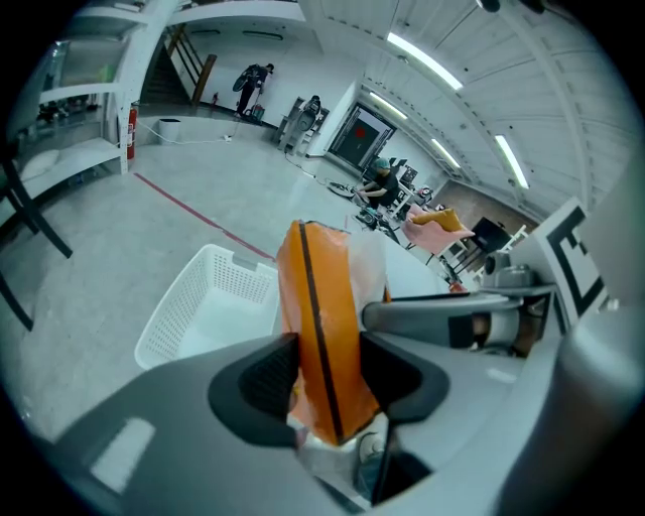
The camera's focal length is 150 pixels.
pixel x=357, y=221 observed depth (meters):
1.87
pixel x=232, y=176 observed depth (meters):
1.09
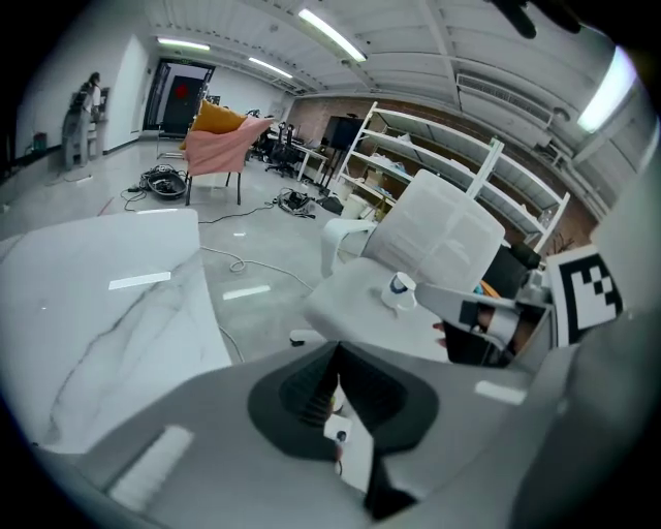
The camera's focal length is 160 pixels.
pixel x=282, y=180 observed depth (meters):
2.82
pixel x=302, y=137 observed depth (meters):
3.94
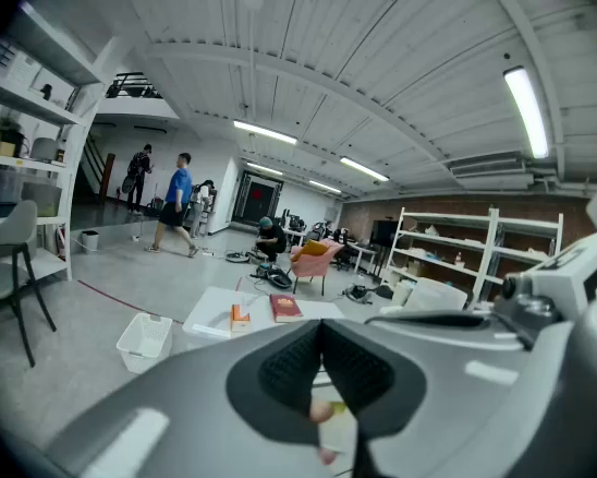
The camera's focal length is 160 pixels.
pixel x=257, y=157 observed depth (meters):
5.23
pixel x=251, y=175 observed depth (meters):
5.78
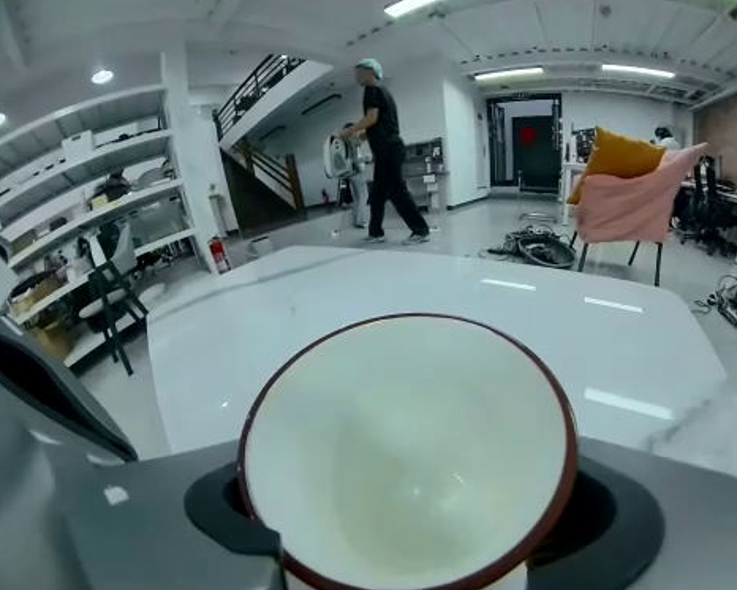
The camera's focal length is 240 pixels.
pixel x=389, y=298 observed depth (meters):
0.34
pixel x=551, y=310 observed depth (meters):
0.23
